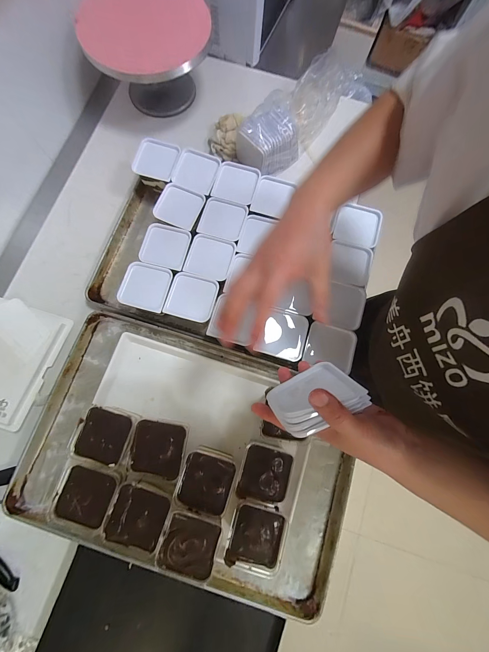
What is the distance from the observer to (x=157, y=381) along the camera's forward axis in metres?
0.53

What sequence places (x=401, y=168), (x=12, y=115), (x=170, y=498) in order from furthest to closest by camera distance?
1. (x=12, y=115)
2. (x=170, y=498)
3. (x=401, y=168)

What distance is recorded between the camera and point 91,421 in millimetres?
443

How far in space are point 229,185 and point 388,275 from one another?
0.59m

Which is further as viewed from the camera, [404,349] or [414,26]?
[414,26]

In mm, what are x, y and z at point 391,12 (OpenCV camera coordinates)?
(786, -1675, 1361)

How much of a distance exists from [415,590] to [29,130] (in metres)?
2.74

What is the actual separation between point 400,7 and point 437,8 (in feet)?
0.65

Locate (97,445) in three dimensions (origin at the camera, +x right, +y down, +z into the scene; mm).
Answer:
(-252, 205, 436)

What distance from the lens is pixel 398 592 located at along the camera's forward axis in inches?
60.46

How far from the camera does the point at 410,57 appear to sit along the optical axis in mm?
1545

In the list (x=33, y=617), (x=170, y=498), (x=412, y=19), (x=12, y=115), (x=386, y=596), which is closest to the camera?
(x=170, y=498)

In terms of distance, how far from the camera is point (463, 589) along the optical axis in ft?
5.01

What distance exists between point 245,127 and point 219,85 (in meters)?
0.27

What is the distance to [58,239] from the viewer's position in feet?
1.95

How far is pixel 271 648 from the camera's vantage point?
0.47m

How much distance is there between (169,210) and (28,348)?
41.7cm

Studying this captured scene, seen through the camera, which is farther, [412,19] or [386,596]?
[386,596]

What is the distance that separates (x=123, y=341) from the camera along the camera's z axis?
1.729 ft

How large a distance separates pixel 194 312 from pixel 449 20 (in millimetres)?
2196

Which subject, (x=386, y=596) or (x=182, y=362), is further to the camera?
(x=386, y=596)

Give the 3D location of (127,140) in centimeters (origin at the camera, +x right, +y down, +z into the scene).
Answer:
(-30.3, -47.9, 65.8)

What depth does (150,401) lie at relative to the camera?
1.699 ft
